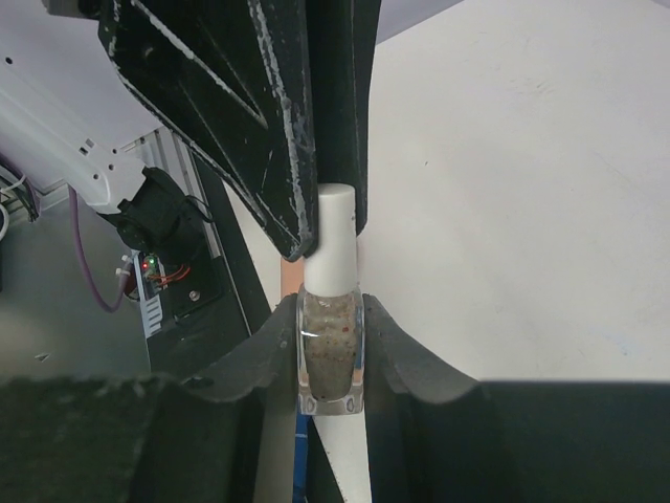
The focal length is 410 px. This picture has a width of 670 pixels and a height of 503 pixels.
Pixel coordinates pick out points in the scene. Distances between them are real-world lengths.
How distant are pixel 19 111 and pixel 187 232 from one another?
0.22 metres

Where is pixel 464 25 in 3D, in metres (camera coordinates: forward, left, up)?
(0.689, -0.218, 0.393)

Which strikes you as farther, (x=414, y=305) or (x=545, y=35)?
(x=545, y=35)

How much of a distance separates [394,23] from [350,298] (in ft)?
2.69

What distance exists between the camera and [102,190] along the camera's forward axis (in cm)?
42.3

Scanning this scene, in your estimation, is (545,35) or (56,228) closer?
(545,35)

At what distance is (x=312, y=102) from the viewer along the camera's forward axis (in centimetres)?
10.5

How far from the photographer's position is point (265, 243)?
55.8 cm

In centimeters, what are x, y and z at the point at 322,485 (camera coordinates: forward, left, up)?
(39.0, 1.3, -22.0)

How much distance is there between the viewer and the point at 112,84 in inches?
26.36

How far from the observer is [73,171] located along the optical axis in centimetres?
40.4

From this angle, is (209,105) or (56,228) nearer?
(209,105)

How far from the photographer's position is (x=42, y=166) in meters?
0.71

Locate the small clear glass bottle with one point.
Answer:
(331, 362)

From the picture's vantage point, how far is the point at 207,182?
65.4 cm

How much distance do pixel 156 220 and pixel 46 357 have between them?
0.884 ft

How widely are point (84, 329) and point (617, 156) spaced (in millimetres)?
723

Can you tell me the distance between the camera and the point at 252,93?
0.10 m
